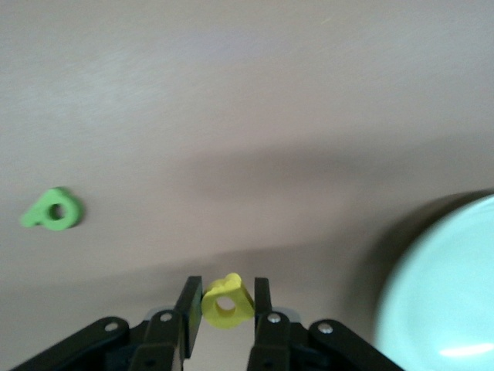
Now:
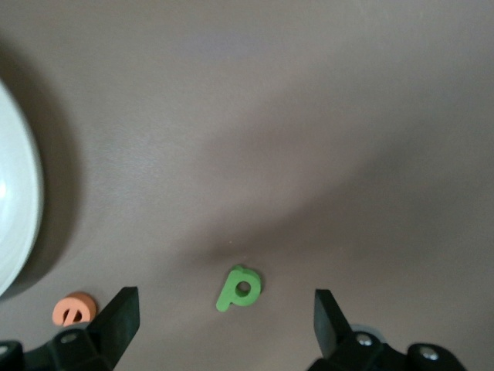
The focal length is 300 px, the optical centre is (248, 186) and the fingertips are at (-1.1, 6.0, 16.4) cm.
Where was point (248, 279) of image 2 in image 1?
[64, 204]
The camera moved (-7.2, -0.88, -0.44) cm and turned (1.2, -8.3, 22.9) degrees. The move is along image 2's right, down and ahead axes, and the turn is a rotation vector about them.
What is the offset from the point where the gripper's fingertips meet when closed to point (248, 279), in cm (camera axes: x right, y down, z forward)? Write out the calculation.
In image 1: (64, 204)
Lens distortion: small
Without the rotation = (64, 204) rotated by (-1.2, 8.3, -22.9) degrees = (138, 266)
Parallax in x = 138 - 248 = -110 px
Pixels from centre = 138 - 248 = -110 px
Depth = (focal length * move right - pixels from centre * move ahead) / parallax = (300 * (-7.2) - (-110) * (-0.44)) / (-110) = (-2160 - 48.4) / (-110) = -2208.4 / (-110) = 20.1 cm
Right of the camera = (x - centre x) * depth / focal length = (248 - 248) * 20.1 / 300 = 0.0 cm
Down from the camera = (y - centre y) * depth / focal length = (279 - 186) * 20.1 / 300 = 6.2 cm
Offset = (right, down, depth) - fingertips = (0.0, 6.2, 20.1) - (-1.1, 6.0, 16.4) = (1.1, 0.2, 3.7) cm
Between the fingers? no
